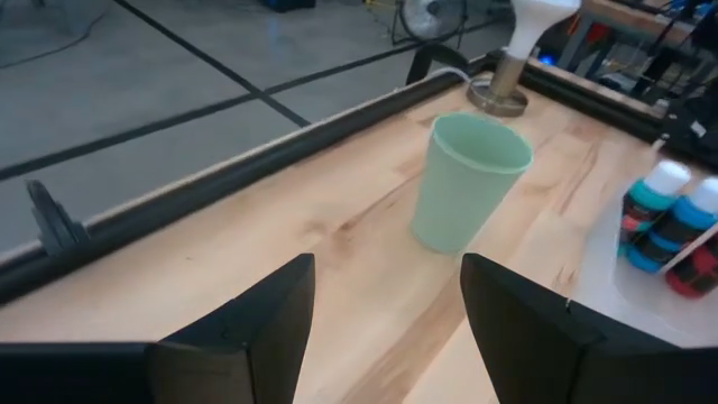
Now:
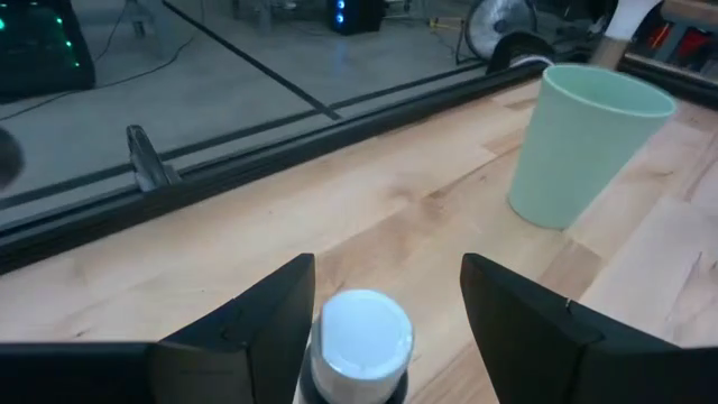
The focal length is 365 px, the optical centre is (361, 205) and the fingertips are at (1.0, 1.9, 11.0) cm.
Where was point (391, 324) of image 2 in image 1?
out of view
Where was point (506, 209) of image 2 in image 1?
[409, 236]
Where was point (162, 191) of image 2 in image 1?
[69, 252]
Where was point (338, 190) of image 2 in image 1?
[254, 228]
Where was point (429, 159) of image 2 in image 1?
[343, 188]
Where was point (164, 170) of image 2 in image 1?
[70, 228]
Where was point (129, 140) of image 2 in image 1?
[30, 195]
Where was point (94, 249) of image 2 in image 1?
[5, 316]
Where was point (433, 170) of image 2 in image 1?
[346, 199]
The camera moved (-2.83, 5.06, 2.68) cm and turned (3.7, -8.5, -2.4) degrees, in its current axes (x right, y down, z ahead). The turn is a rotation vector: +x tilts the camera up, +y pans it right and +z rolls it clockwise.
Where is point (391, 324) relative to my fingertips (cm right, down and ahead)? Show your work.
Same point in image 1: out of view, so can't triangulate
Depth by eye ≈ 9.2 cm
Right of the camera = (x − centre x) × depth ÷ focal length = (391 − 361) × 9.2 ÷ 365 = 0.8 cm
Down from the camera = (y − centre y) × depth ÷ focal length = (324 − 205) × 9.2 ÷ 365 = 3.0 cm
From the fingertips = (right, down, depth) − fingertips = (0.8, 3.0, 9.2) − (1.0, 1.9, 11.0) = (-0.2, 1.1, -1.8) cm
Would closing now pinch that exact spot? yes
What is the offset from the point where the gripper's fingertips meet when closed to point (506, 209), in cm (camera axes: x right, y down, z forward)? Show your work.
Same point in image 1: (409, 236)
Lens distortion: small
Corrected for the turn = (409, 236) rotated by (-3.7, 8.5, 2.4) degrees = (464, 265)
Shift in y = 265 − 209 = 56 px
Pixels from centre = 265 − 205 = 60 px
Depth = (focal length × move down − pixels from centre × move ahead) ÷ shift = (365 × 5.06 − 60 × 2.68) ÷ 56 = (1846.9 − 160.8) ÷ 56 = 1686.1 ÷ 56 = 30.1 cm
Right of the camera = (x − centre x) × depth ÷ focal length = (506 − 361) × 30.1 ÷ 365 = 12.0 cm
Down from the camera = (y − centre y) × depth ÷ focal length = (209 − 205) × 30.1 ÷ 365 = 0.3 cm
From the fingertips = (right, down, depth) − fingertips = (12.0, 0.3, 30.1) − (1.0, 1.9, 11.0) = (11.0, -1.6, 19.1) cm
Would closing now pinch that exact spot? no
